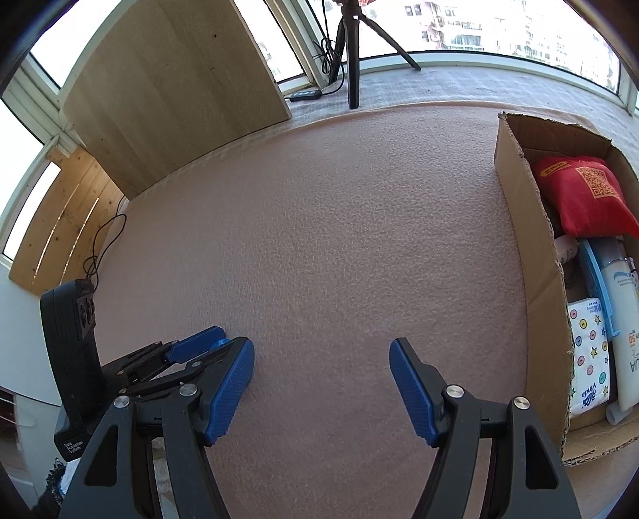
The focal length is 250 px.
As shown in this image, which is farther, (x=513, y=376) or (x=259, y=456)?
(x=259, y=456)

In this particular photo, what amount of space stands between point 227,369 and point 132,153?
24.68 inches

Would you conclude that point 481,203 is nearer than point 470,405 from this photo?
No

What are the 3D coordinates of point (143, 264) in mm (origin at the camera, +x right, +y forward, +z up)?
(-304, 345, 23)

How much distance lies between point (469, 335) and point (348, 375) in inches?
3.65

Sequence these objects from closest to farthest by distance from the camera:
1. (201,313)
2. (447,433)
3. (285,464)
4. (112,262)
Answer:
(447,433), (285,464), (201,313), (112,262)

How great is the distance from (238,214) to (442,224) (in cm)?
23.2

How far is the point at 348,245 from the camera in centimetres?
21.2

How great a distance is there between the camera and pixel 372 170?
239 mm

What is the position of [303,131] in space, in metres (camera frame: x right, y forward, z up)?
(-0.026, 0.319, 0.217)

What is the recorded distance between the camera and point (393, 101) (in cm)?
28.9

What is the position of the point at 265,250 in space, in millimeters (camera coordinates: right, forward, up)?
(-56, 245, 27)

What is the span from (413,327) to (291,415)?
4.52 inches

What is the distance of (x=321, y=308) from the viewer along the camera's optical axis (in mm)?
197

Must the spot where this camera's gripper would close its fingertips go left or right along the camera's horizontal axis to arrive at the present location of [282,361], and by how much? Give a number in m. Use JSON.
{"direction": "left", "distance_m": 0.032}

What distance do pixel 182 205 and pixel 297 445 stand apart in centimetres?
39.7

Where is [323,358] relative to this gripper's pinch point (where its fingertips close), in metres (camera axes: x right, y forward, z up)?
(0.001, 0.051, -0.025)

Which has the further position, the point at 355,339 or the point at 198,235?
the point at 198,235

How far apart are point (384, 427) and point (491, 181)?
0.234 metres

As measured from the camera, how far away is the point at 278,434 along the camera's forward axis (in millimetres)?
165

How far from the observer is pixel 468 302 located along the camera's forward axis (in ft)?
0.513

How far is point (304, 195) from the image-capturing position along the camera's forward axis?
0.845 feet

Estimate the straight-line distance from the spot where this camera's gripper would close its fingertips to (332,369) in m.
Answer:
0.056

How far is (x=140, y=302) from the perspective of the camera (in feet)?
1.002

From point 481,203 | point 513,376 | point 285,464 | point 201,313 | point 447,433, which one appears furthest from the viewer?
point 201,313

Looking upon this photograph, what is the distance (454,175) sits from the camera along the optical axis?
0.661ft

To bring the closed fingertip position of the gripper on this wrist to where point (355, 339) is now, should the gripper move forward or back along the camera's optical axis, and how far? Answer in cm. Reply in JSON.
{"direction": "forward", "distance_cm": 4.8}
